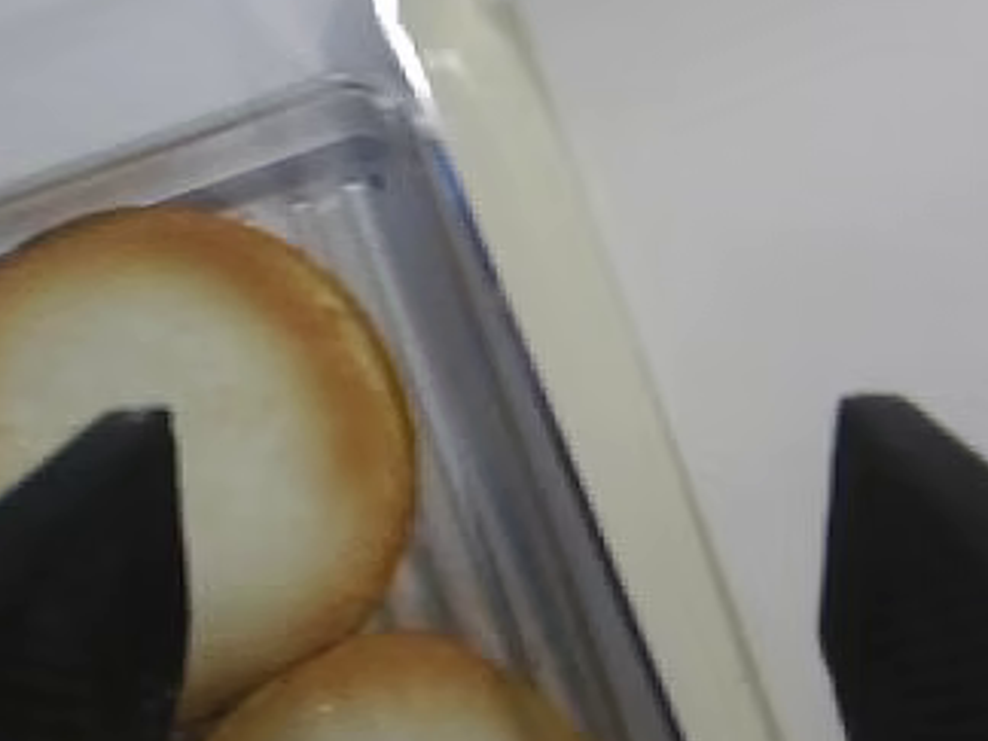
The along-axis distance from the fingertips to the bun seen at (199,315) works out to 133 mm.
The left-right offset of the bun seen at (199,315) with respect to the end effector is 49 mm to the left.
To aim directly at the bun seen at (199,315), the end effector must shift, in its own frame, down.
